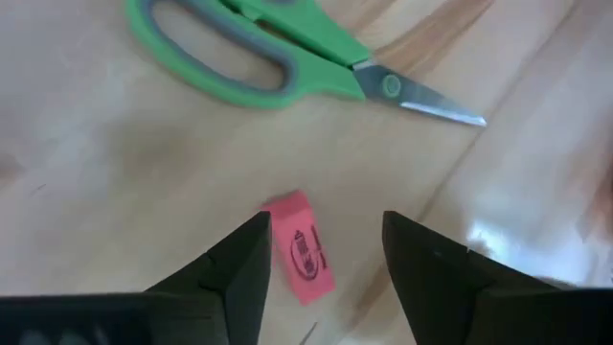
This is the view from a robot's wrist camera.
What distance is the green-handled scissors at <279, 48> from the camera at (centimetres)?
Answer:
13.0 cm.
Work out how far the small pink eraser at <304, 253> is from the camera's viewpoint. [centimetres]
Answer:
14.2 cm.
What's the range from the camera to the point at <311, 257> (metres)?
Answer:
0.143 m.
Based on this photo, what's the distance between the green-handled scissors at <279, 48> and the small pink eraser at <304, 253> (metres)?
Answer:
0.090 m.
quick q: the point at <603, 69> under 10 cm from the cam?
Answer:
No.
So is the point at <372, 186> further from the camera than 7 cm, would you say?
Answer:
Yes.
